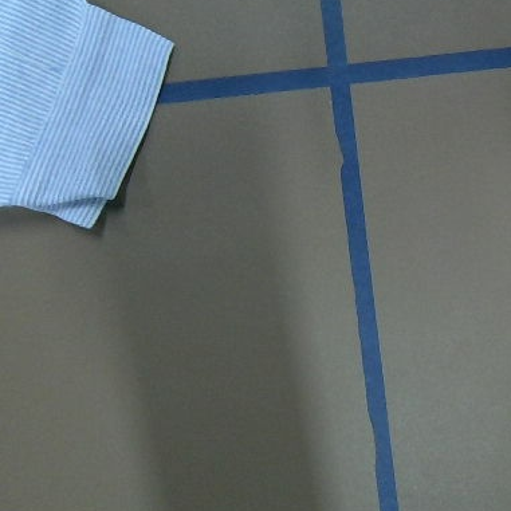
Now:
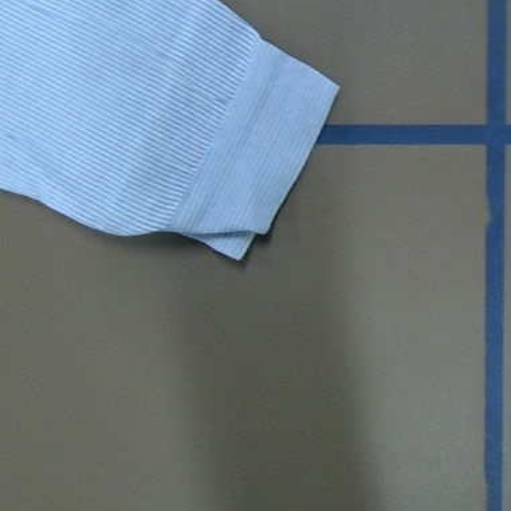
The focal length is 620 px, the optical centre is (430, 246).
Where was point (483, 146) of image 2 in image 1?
[328, 89]
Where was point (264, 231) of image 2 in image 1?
[112, 196]
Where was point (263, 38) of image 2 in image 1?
[90, 1]
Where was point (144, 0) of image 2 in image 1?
out of view
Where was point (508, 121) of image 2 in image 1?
[350, 60]
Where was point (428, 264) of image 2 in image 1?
[287, 214]
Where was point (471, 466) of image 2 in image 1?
[355, 411]
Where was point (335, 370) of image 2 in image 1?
[207, 330]
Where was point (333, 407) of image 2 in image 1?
[209, 367]
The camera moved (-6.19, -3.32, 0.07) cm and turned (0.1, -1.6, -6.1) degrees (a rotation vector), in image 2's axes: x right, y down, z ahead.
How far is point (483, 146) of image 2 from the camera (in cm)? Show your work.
Match in image 1: (328, 89)
Lens distortion: small
Corrected for the turn = (328, 89) rotated by (-0.1, 1.6, 6.1) degrees = (363, 82)
Shift in x = 363 - 483 = -120 px
Pixels from centre = 363 - 430 = -67 px
Depth = (focal length · move right - pixels from centre · move ahead) / shift = (620 · (-6.19) - (-67) · 0.07) / (-120) = (-3837.8 - (-4.69)) / (-120) = -3833.11 / (-120) = 31.9 cm
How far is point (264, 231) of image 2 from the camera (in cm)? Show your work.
Match in image 1: (112, 196)
Lens distortion: small
Corrected for the turn = (112, 196) rotated by (-0.1, 1.6, 6.1) degrees = (141, 166)
Shift in x = 141 - 264 = -123 px
Pixels from centre = 141 - 430 = -289 px
Depth = (focal length · move right - pixels from centre · move ahead) / shift = (620 · (-6.19) - (-289) · 0.07) / (-123) = (-3837.8 - (-20.23)) / (-123) = -3817.57 / (-123) = 31.0 cm
